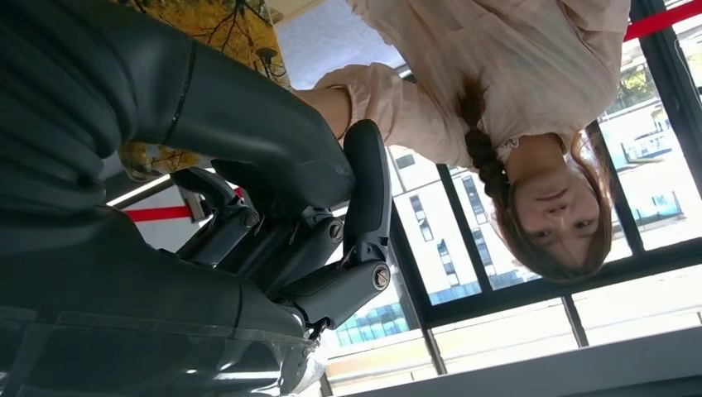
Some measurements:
What's the camera's distance to the point at (637, 169), in metres? Reply in plain English.
About 2.99 m.
How far is it from the point at (646, 162) over to the point at (637, 169), in metres? Reply in plain English.
Approximately 0.09 m.
Guess how far the point at (442, 270) is from the lens. In metres, please. Reply in plain English.
I'd say 3.40 m.
What is the depth value of the point at (646, 162), in metres? Reply in plain English.
Approximately 2.96 m.
Need depth of the point at (663, 173) from the camera. In metres, please. Reply in plain English.
Its depth is about 2.93 m.
